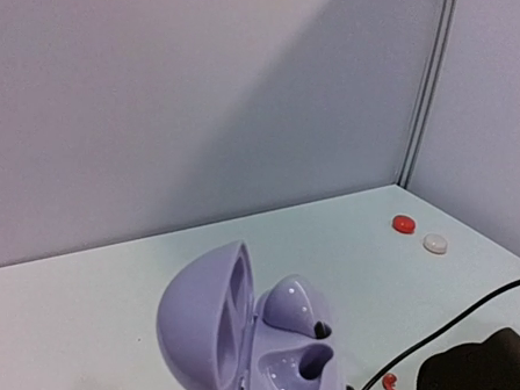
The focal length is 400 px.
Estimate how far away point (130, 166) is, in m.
0.553
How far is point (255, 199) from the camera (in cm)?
74.7
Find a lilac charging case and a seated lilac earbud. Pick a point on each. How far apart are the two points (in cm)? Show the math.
Lilac charging case: at (219, 347), depth ≈ 6.9 cm
Seated lilac earbud: at (295, 307), depth ≈ 8.7 cm
Offset across the image ≈ 1.4 cm
Depth offset = 8.7 − 6.9 = 1.8 cm
Total distance = √(offset across the image² + depth offset²) = √(1.4² + 1.8²) = 2.3 cm
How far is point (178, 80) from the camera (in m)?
0.540
